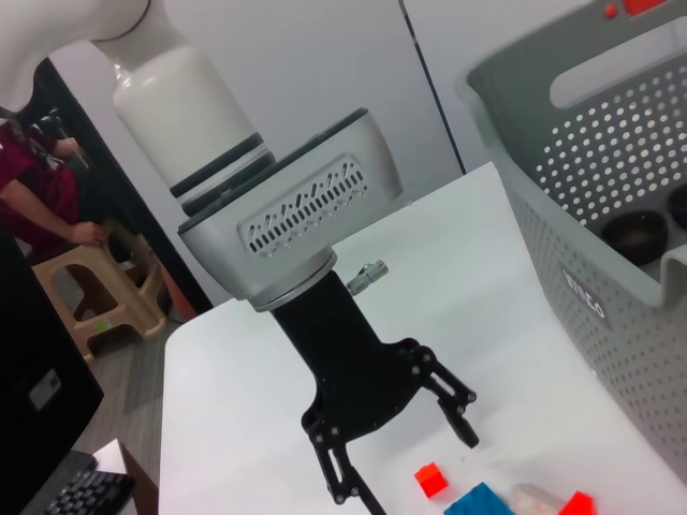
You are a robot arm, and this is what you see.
nearest pick (the spot at (451,153), the spot at (560,384)): spot at (560,384)
the spot at (616,363) z-depth (mm): 355
the spot at (450,432) distance to camera (mm): 455
